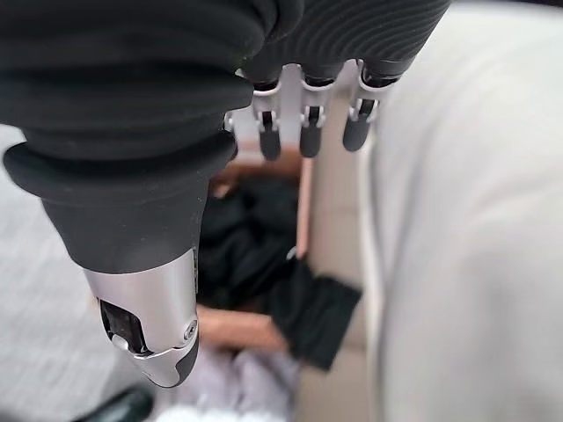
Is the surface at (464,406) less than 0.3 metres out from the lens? yes
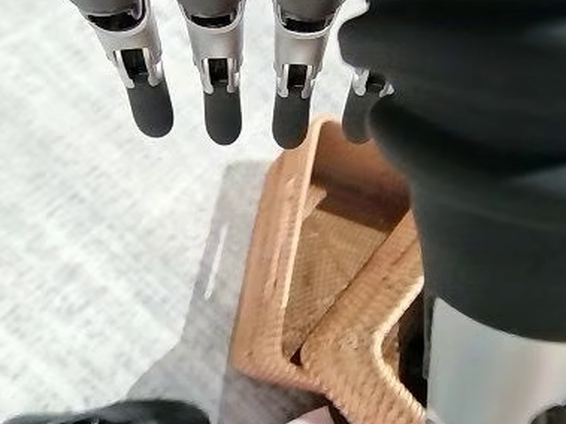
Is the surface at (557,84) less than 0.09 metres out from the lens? yes
